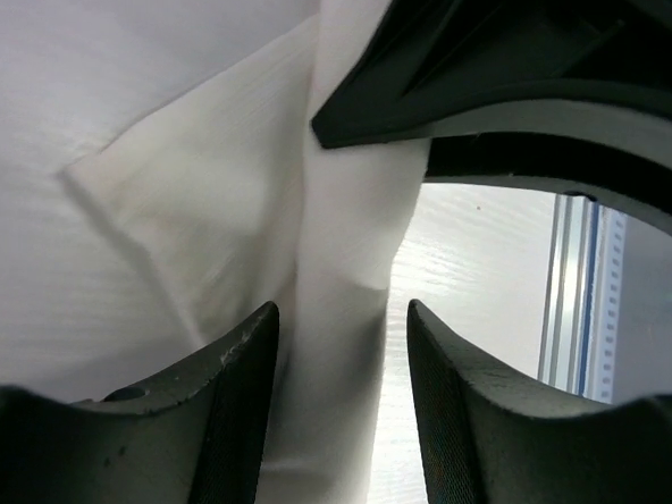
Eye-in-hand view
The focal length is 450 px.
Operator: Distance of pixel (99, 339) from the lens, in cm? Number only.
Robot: 11.8
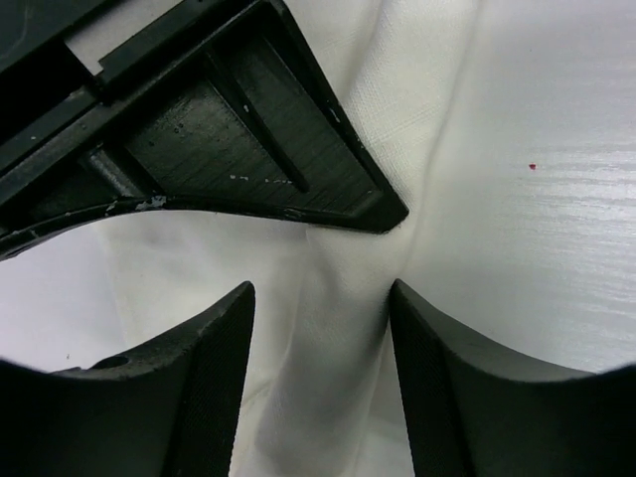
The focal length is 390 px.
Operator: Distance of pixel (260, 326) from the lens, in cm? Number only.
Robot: 18.2
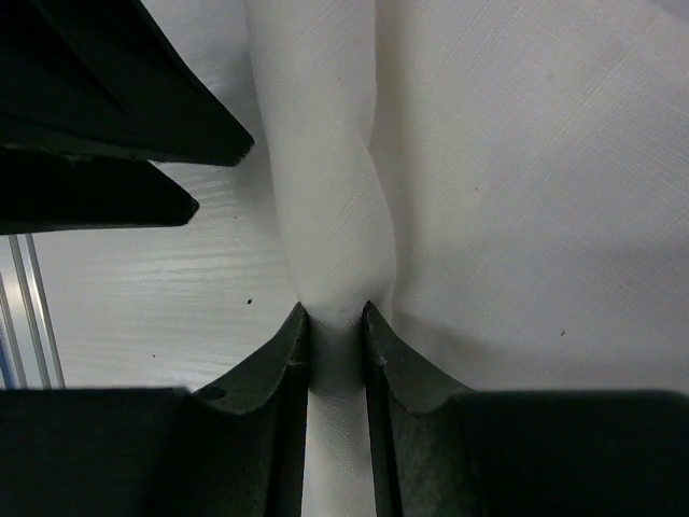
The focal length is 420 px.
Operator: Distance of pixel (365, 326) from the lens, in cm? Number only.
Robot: 13.7
